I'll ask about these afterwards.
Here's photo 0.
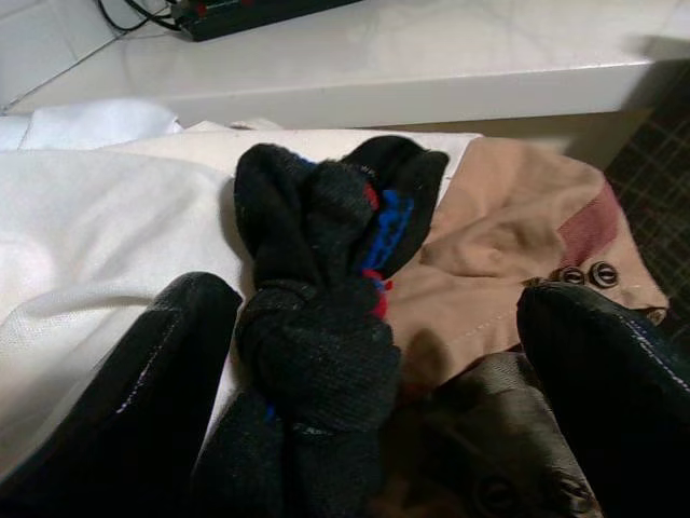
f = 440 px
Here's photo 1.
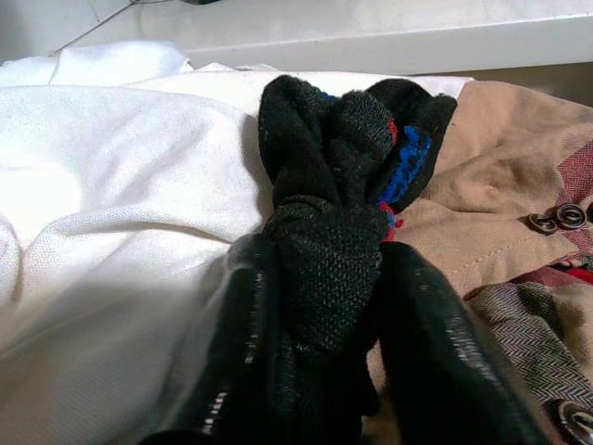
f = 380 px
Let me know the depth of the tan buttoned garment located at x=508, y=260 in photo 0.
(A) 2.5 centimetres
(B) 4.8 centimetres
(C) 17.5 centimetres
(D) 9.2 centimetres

C

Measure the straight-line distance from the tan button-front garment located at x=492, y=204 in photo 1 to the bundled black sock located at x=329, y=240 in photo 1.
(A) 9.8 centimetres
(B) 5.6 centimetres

A

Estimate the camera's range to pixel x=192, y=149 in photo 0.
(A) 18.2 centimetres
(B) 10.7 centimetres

A

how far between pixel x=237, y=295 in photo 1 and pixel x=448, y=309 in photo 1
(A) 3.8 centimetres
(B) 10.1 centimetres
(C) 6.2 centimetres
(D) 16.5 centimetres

A

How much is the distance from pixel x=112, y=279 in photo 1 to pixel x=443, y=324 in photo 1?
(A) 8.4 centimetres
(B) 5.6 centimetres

A

